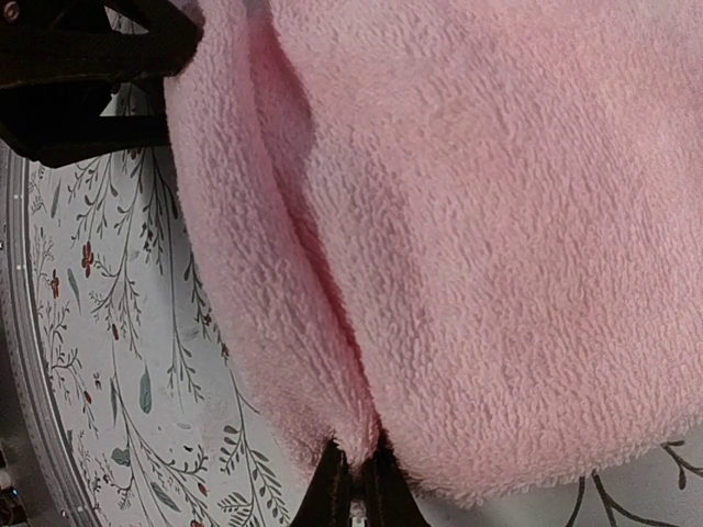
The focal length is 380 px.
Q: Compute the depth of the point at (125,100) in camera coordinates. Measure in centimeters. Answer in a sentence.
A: Looking through the camera, the point at (125,100) is about 15.6 centimeters away.
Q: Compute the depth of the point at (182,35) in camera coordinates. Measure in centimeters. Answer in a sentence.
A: Looking through the camera, the point at (182,35) is about 8.5 centimeters away.
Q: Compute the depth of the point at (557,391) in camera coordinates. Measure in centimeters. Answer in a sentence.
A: Looking through the camera, the point at (557,391) is about 6.4 centimeters away.
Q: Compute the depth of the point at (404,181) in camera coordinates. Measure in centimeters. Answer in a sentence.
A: Looking through the camera, the point at (404,181) is about 7.8 centimeters away.
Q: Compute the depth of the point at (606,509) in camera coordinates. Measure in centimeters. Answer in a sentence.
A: Looking through the camera, the point at (606,509) is about 7.0 centimeters away.
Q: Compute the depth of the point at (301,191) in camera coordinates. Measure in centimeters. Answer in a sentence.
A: Looking through the camera, the point at (301,191) is about 8.6 centimeters away.
